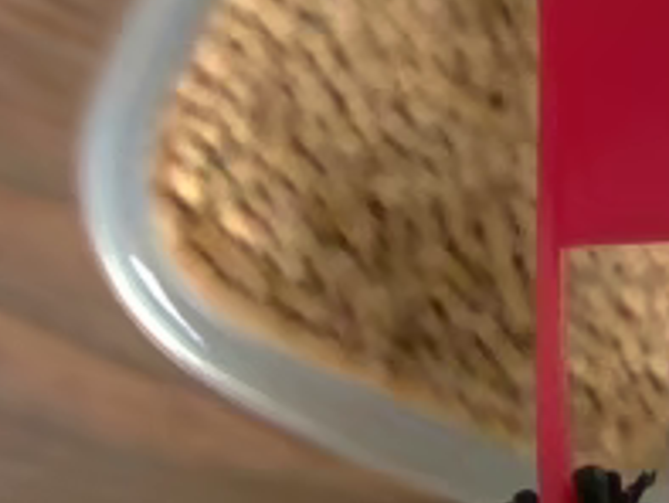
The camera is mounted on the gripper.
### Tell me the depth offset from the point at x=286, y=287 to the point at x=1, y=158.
roughly 36 mm

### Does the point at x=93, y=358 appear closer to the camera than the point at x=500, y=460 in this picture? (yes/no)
no

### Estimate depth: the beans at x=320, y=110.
roughly 222 mm

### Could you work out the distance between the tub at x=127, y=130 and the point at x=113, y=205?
roughly 13 mm

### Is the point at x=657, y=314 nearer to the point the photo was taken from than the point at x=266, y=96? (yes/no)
no

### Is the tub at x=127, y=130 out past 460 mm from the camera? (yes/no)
no

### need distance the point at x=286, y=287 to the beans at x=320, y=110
roughly 35 mm

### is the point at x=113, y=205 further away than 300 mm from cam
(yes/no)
no

